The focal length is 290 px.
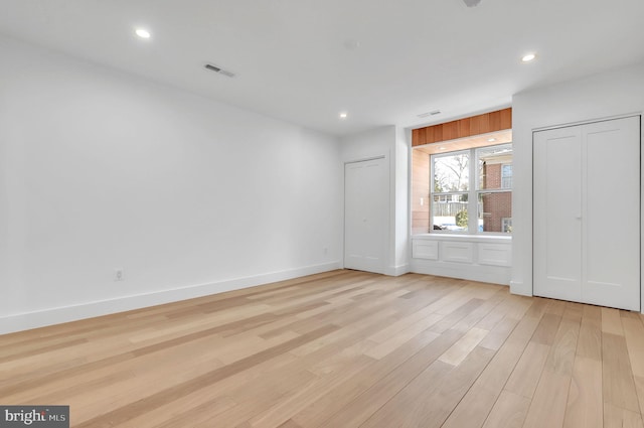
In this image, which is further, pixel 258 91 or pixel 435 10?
pixel 258 91

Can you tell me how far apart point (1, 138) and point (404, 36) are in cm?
370

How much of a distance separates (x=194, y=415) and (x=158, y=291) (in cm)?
235

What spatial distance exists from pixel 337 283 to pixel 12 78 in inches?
169

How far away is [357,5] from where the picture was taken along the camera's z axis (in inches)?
88.8

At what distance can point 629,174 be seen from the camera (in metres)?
3.20

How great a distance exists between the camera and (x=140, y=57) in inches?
118

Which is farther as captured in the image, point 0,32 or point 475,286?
point 475,286

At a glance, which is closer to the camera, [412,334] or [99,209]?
[412,334]

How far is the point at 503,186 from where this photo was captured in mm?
4957

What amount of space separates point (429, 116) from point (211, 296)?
4225 mm

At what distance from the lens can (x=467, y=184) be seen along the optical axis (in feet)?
17.5

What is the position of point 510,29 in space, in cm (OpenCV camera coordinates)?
(162, -158, 252)

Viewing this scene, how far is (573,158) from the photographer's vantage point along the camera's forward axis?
11.6ft

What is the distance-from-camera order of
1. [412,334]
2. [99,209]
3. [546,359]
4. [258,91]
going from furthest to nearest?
[258,91], [99,209], [412,334], [546,359]

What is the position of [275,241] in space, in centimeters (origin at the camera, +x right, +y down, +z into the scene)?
(-76, 44, 478)

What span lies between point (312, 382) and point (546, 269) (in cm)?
347

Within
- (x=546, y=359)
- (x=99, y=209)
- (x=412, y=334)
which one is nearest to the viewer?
(x=546, y=359)

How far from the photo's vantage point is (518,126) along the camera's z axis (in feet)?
12.7

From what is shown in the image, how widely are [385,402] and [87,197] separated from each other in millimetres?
3326

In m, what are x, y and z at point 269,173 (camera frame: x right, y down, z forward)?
(-0.85, -0.64, 4.70)

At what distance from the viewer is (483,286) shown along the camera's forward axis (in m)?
4.34

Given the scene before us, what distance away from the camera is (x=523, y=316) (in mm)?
3039
